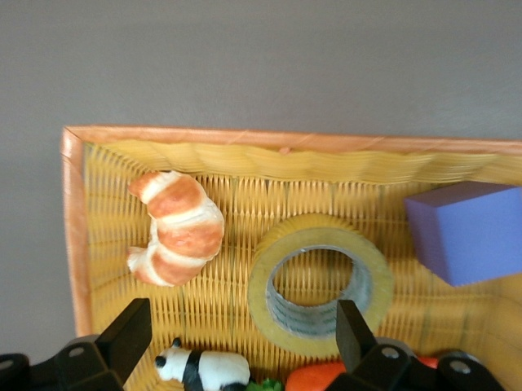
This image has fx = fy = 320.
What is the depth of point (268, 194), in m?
0.287
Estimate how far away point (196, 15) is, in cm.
27.0
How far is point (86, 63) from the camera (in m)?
0.280
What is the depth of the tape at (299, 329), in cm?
26.0
